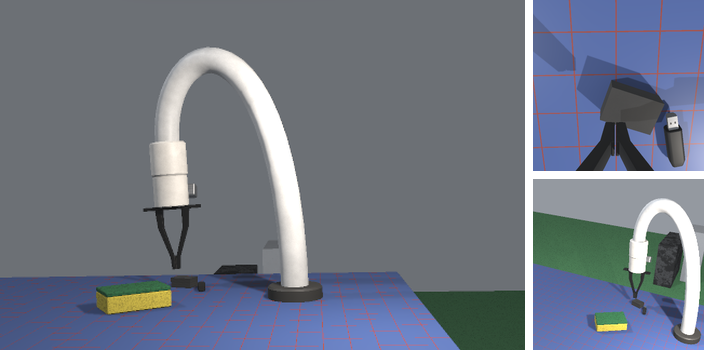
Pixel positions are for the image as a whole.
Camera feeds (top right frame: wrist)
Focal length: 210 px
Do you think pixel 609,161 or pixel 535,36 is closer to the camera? pixel 535,36
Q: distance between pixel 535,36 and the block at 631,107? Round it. 9 centimetres
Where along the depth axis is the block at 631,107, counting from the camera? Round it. 16 centimetres
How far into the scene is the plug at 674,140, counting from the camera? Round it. 17 centimetres
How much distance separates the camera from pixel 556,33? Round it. 15 centimetres
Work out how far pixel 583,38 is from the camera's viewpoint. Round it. 15 centimetres
